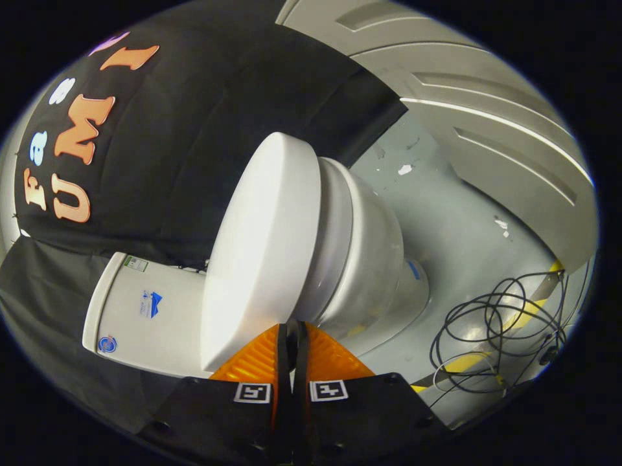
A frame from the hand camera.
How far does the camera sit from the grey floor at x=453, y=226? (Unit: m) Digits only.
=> 0.493
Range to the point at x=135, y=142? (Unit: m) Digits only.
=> 0.614
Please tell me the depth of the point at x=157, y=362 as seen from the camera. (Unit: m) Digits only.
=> 0.285
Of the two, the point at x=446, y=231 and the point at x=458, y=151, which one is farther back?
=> point at x=446, y=231
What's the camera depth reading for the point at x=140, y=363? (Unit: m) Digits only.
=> 0.255
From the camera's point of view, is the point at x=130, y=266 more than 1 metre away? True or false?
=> false
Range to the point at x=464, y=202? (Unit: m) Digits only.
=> 0.488
